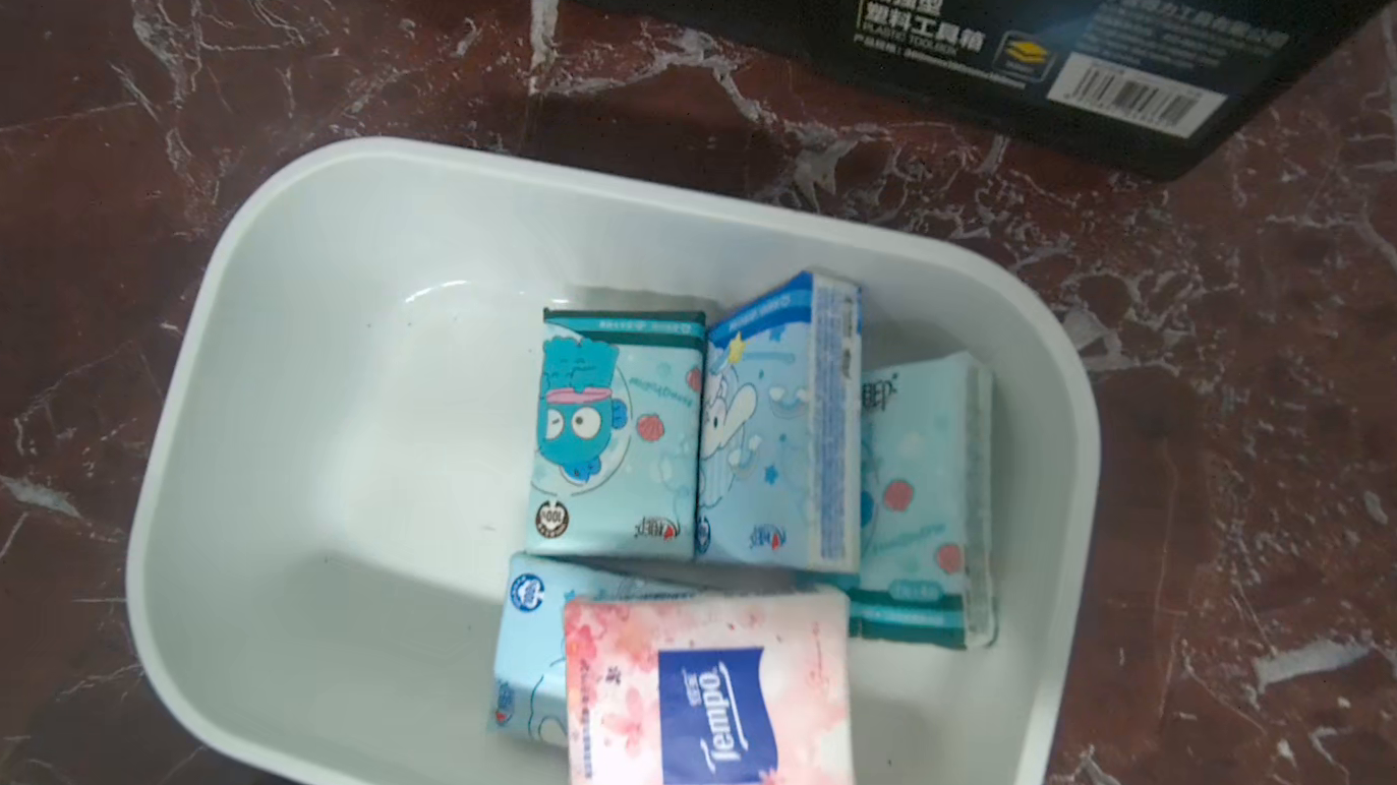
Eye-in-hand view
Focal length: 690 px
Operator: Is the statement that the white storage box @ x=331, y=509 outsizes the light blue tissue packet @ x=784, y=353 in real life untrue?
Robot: No
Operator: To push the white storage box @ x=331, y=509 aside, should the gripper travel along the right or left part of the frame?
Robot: Left
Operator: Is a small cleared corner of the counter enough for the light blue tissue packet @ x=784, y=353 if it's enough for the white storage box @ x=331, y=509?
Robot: Yes
